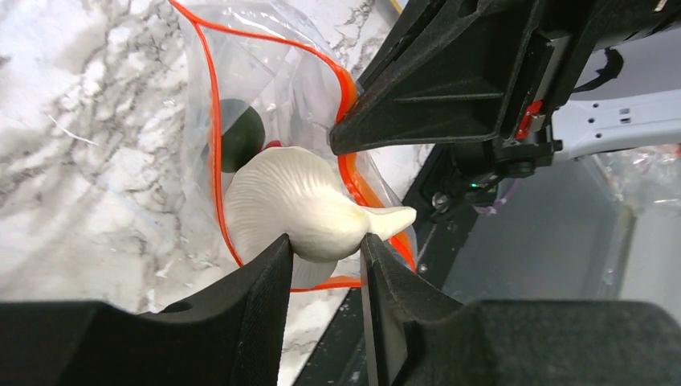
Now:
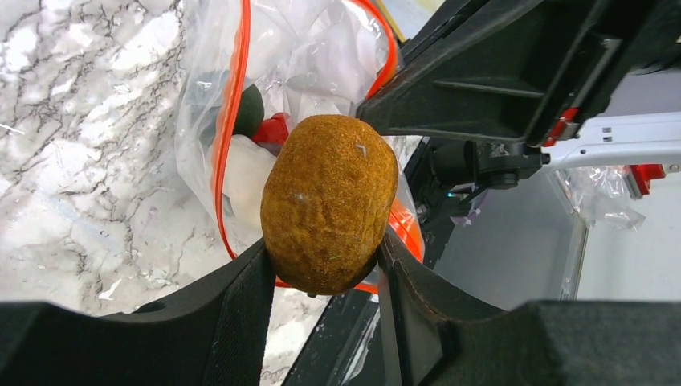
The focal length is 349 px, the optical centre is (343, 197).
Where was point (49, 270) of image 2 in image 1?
[119, 252]
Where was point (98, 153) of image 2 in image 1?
[152, 157]
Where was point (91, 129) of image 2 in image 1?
[147, 138]
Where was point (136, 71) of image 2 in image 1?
[180, 87]
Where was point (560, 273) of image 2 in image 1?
[601, 263]
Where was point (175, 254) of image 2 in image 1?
[215, 241]
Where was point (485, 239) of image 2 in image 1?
[513, 228]
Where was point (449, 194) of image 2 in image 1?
[472, 184]
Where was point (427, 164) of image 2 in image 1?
[448, 156]
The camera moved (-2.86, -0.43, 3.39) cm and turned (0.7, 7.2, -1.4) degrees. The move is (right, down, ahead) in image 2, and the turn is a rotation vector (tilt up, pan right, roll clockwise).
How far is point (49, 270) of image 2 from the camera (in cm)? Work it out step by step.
Same point in image 1: (119, 252)
Lens distortion: small
Without the rotation = (119, 252) rotated by (-0.7, -7.2, 1.4) degrees = (49, 255)
Parallax in y = 255 - 270 = -15 px
Pixels from centre = 255 - 197 = 58 px
Depth = (focal length * move down - pixels from centre * move ahead) / parallax = (349 * (-0.43) - 58 * 3.39) / (-15) = (-150.07 - 196.62) / (-15) = -346.69 / (-15) = 23.1 cm
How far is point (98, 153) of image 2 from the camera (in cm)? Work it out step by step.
Same point in image 1: (152, 157)
Lens distortion: small
Without the rotation = (152, 157) rotated by (-0.7, -7.2, 1.4) degrees = (92, 153)
Parallax in x = 92 - 98 = -6 px, too small to triangulate
Depth by eye ~ 26.1 cm
